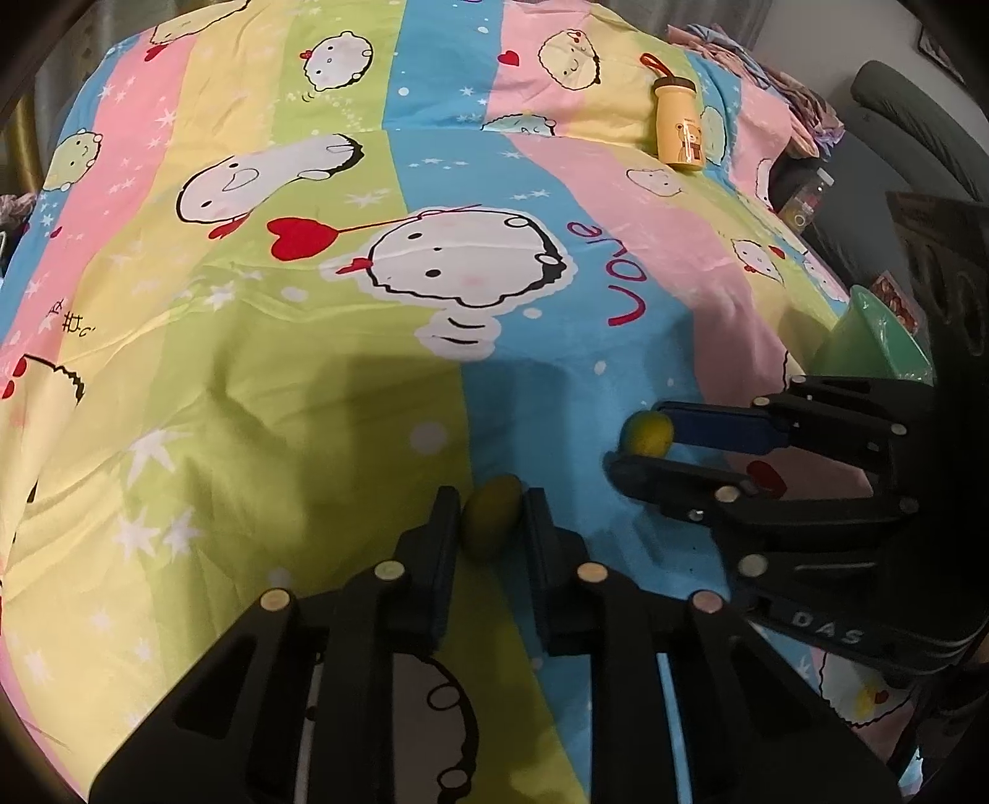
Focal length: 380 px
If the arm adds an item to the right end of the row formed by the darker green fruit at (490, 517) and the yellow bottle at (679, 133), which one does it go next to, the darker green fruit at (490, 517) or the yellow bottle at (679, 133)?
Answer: The yellow bottle.
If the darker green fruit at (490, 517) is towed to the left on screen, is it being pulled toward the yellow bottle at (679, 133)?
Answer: No.
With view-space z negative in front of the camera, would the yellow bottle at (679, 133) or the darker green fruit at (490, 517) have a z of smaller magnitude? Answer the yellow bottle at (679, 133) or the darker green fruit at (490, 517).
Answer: The darker green fruit.
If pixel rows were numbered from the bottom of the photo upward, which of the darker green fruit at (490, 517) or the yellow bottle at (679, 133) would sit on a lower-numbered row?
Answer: The darker green fruit.
